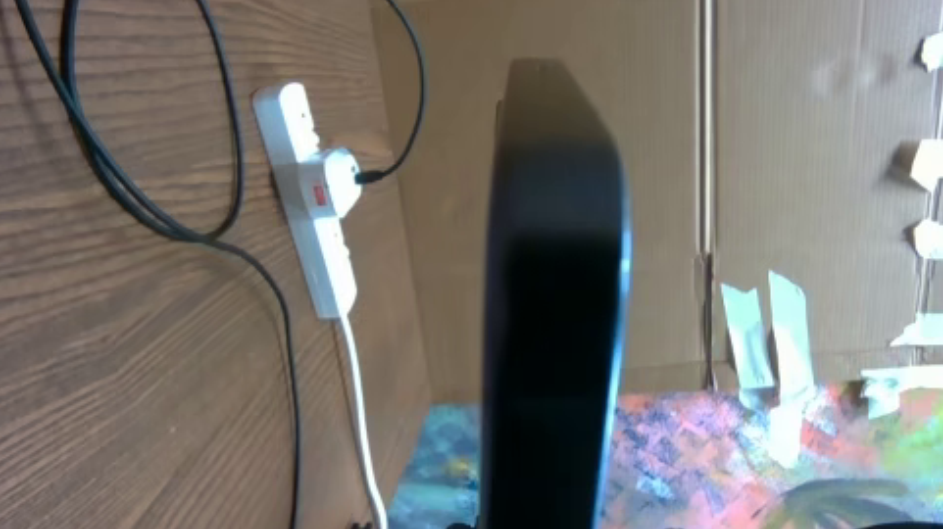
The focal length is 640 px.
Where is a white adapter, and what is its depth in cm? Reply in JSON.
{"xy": [316, 173], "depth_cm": 51.3}
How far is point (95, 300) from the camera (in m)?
0.316
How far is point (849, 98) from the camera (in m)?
0.836
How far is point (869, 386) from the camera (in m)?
0.970
